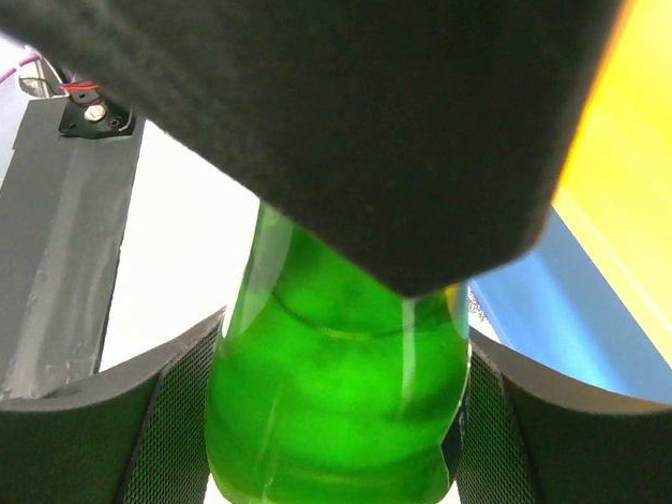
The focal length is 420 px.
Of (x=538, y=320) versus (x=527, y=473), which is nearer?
(x=527, y=473)

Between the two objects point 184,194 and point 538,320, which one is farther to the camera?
point 184,194

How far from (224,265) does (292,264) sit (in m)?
0.265

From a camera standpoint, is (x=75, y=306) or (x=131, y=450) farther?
(x=75, y=306)

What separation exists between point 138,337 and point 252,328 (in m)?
0.262

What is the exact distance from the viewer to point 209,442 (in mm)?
90

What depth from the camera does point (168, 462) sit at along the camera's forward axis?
8.6cm

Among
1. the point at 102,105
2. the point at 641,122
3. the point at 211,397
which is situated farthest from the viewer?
the point at 102,105

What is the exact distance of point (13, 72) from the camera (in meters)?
0.445

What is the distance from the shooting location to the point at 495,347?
98mm

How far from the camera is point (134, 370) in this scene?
8.4 centimetres

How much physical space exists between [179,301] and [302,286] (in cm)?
26.8

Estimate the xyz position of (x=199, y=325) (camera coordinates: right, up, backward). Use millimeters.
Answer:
(-38, -20, -116)

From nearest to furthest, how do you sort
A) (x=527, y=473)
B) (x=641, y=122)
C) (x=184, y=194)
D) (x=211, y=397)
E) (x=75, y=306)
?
(x=527, y=473) < (x=211, y=397) < (x=641, y=122) < (x=75, y=306) < (x=184, y=194)

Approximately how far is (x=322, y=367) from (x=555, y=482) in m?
0.041

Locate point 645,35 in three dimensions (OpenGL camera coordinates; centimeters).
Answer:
(14.6, 10.2, -19.7)

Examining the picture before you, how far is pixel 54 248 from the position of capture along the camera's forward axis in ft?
1.130

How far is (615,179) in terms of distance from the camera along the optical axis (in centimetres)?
18.0

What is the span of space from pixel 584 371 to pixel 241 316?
0.265 metres

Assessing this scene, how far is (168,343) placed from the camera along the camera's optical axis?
0.332 feet

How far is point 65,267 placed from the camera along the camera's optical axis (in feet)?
1.102

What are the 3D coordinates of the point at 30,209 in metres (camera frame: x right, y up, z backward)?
(-0.266, 0.037, -0.363)

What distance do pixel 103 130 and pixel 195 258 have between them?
174 millimetres
